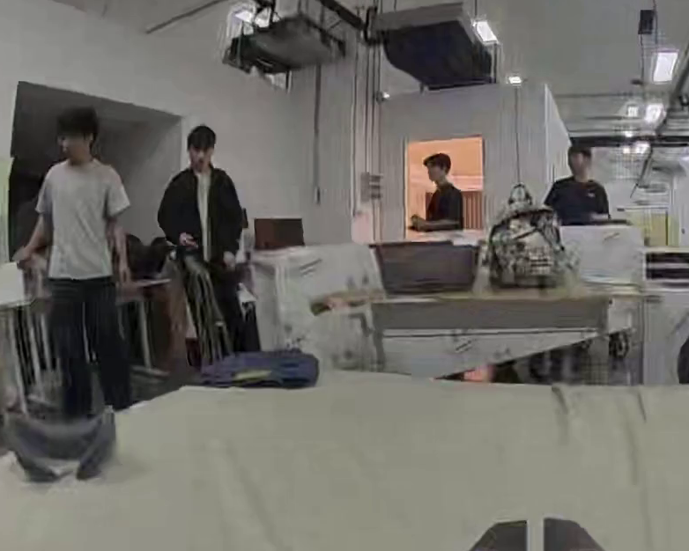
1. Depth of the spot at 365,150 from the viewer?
6.666 meters
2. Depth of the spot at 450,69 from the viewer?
5.926 meters
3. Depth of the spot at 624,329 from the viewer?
1.376 meters
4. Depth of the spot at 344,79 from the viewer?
6.423 meters
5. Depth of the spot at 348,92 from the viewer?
6.408 meters
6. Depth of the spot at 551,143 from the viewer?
6.316 meters
